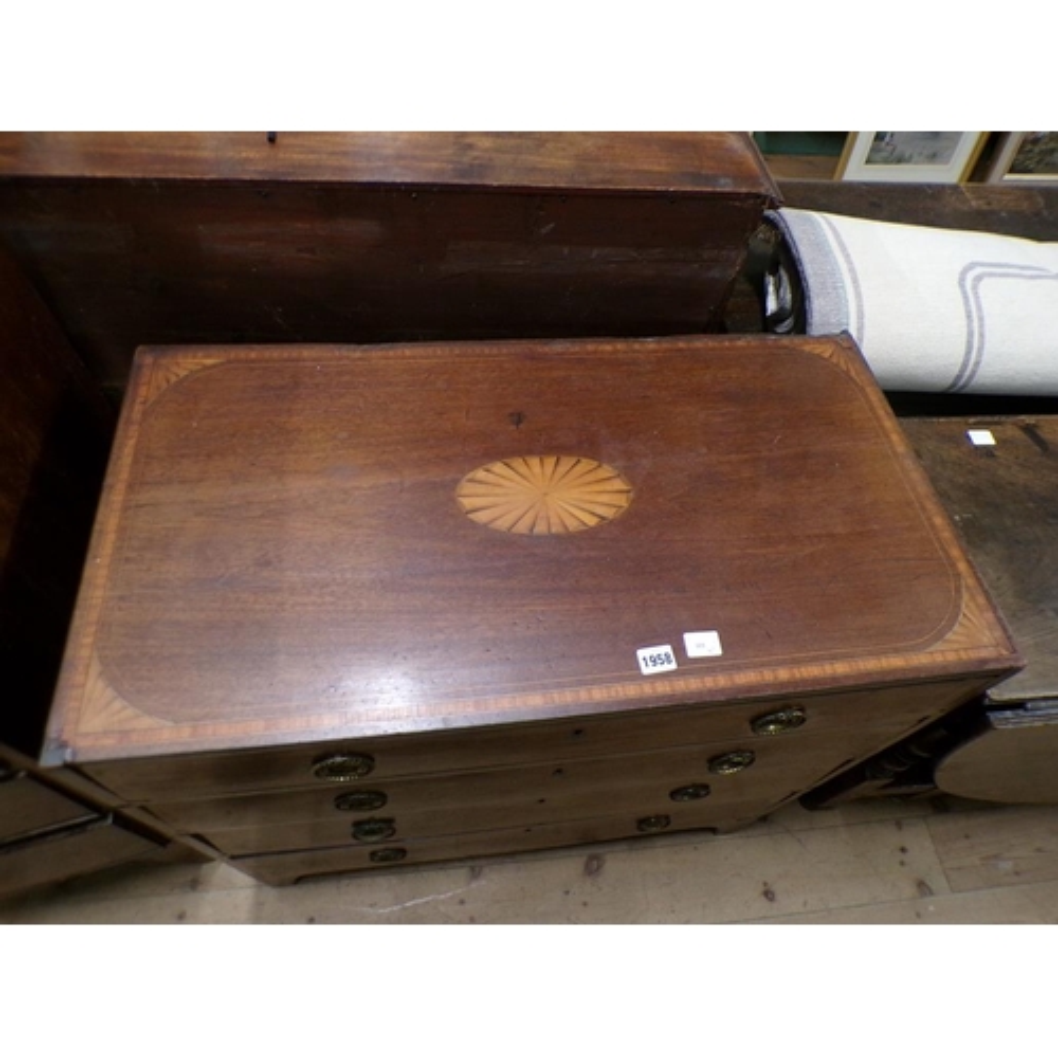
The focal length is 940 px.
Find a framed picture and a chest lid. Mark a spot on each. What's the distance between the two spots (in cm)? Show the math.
Framed picture: pixel (910, 157), depth ≈ 181.7 cm
Chest lid: pixel (500, 540), depth ≈ 95.6 cm
Gap in the image plane ≈ 105.4 cm
Depth gap = 181.7 - 95.6 = 86.1 cm
Straight-line distance = √(gap in the image plane² + depth gap²) = √(105.4² + 86.1²) = 136.1 cm
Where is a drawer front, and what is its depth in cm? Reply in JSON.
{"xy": [527, 743], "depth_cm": 91.8}
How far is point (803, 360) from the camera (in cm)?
112.9
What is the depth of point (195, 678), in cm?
85.5
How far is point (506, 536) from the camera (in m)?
0.960
